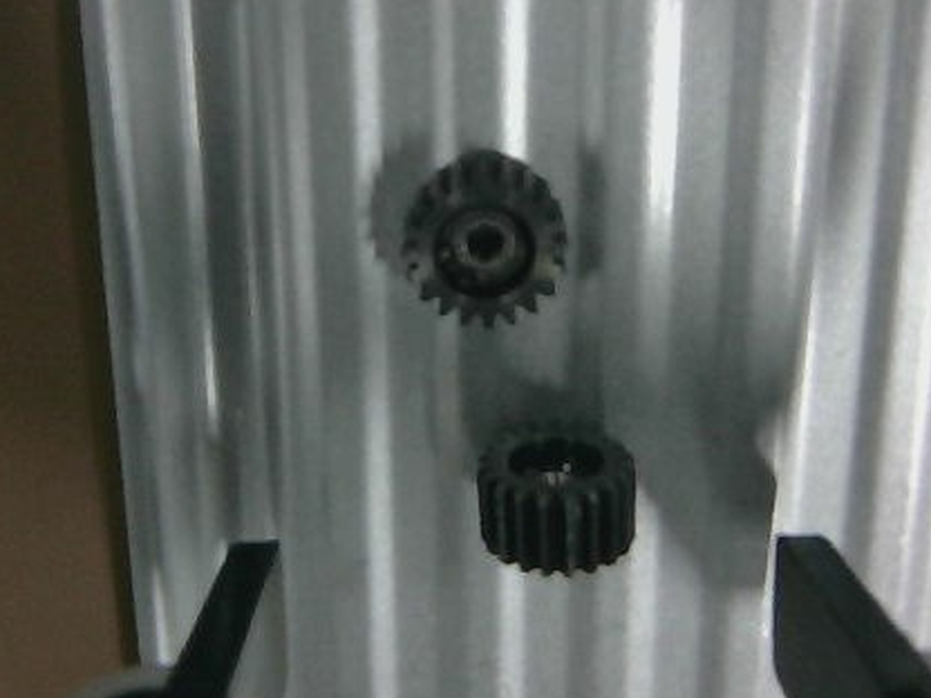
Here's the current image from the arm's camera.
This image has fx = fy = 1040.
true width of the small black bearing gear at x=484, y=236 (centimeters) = 2.2
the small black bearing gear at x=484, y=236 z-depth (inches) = 5.4
